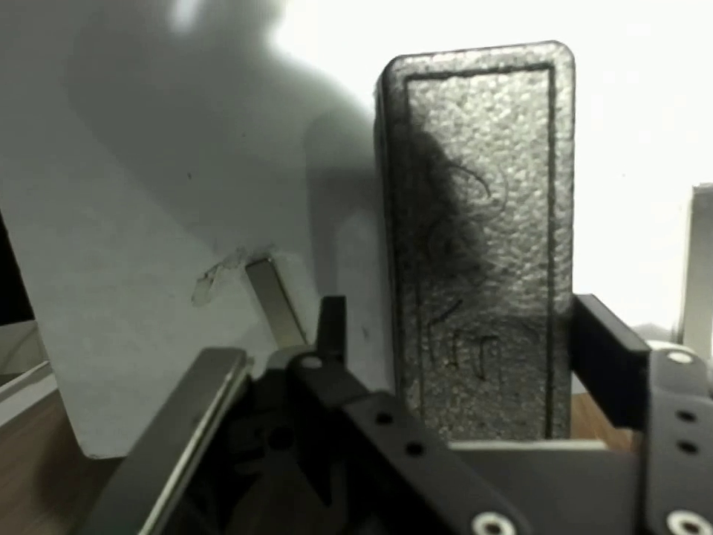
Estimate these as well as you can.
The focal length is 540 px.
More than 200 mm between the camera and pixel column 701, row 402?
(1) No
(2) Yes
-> 1
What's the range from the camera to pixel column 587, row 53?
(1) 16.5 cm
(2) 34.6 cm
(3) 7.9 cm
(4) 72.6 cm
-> 1
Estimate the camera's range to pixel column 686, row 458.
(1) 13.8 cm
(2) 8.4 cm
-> 2
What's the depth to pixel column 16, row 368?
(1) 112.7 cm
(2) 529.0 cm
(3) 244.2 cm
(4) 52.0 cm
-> 1
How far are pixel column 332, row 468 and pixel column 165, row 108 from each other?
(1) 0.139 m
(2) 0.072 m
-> 1
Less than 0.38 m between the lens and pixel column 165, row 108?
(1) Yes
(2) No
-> 1
